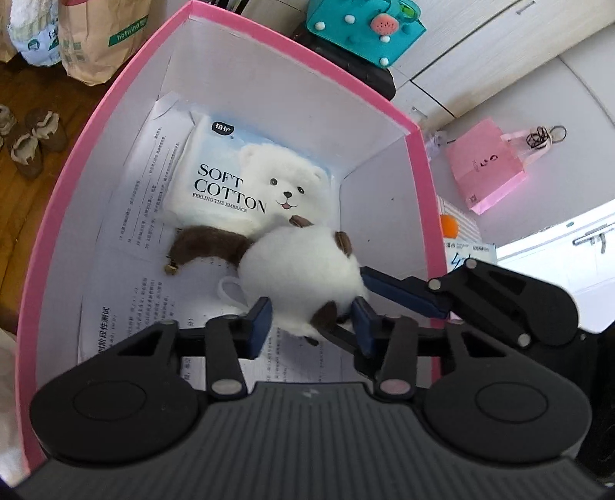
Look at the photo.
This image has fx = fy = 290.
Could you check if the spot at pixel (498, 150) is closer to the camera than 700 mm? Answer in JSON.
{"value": false}
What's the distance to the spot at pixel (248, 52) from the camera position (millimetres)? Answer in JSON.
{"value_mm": 159}
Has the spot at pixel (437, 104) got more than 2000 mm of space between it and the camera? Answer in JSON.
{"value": false}
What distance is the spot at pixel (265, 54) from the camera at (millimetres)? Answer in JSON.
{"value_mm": 162}
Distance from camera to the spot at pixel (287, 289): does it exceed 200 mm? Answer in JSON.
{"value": false}
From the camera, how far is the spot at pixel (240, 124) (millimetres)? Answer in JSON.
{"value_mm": 217}
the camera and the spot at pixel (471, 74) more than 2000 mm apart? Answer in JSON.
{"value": false}
